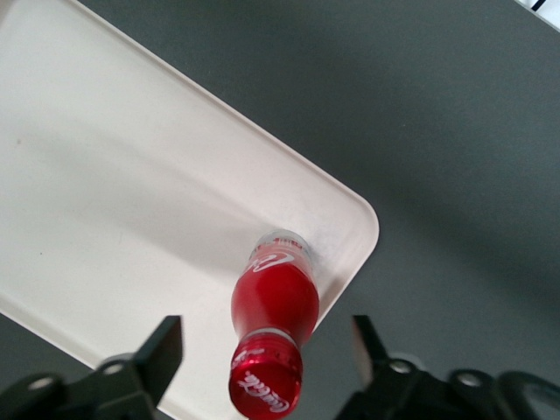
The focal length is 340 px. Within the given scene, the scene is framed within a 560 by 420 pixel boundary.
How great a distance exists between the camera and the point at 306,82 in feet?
0.939

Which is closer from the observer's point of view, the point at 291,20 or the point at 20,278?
the point at 291,20

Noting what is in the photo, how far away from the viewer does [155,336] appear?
0.401 ft

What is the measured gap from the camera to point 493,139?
293 mm

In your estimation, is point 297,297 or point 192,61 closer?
point 297,297

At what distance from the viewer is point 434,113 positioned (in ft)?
0.952

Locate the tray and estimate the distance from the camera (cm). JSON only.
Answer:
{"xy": [132, 220], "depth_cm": 29.9}

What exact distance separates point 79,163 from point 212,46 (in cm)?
15.3

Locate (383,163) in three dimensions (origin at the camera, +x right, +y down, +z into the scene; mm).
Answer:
(87, -41, 295)

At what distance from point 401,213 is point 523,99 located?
143mm

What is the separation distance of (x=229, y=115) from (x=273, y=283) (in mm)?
168

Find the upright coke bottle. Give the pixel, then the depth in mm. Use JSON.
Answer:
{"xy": [273, 302], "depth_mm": 166}

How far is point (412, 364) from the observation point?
0.100 m

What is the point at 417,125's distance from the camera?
291mm

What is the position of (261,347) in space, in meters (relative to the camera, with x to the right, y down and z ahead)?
(-0.009, 0.052, 0.126)

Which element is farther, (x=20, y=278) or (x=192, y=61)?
(x=20, y=278)

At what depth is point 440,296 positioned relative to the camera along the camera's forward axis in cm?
31.1

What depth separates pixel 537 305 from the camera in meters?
0.313

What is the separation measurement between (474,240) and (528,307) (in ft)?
0.281
